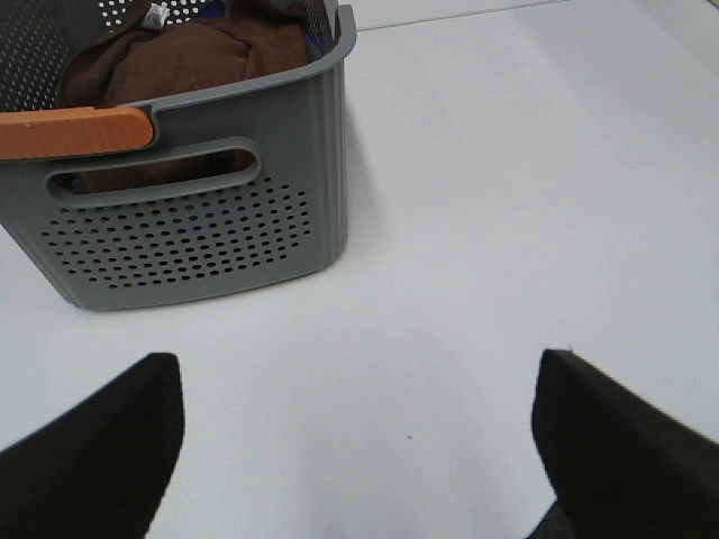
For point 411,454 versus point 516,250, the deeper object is point 516,250.
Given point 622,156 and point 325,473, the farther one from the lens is point 622,156.
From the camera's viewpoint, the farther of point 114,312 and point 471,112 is point 471,112.
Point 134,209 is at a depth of 34.2 centimeters.
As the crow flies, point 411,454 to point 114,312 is 25.1 centimeters.
